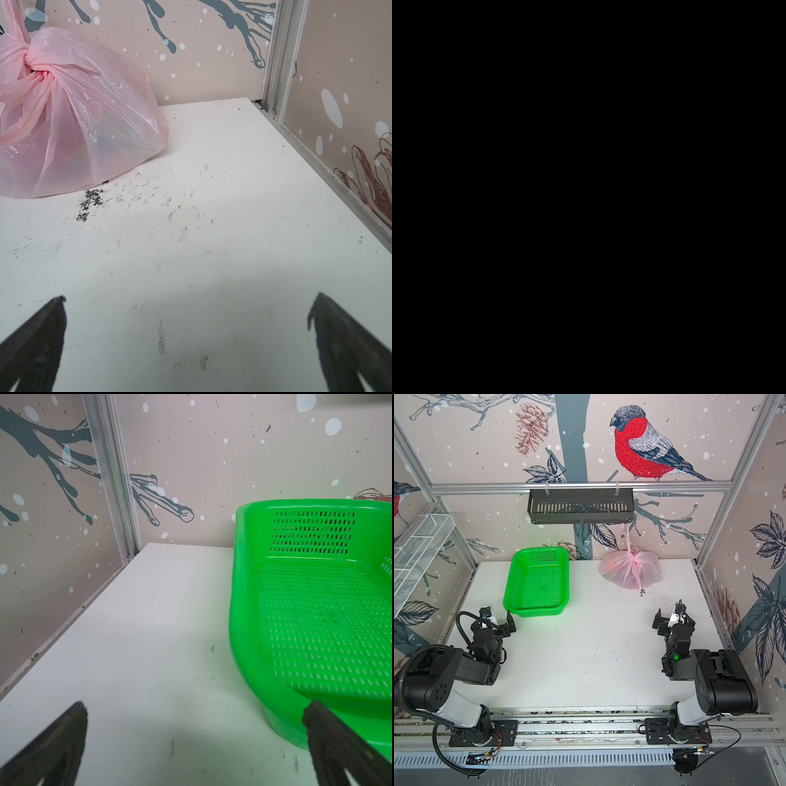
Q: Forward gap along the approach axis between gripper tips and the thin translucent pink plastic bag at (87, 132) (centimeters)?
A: 20.1
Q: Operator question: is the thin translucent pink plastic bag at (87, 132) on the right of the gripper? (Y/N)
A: N.
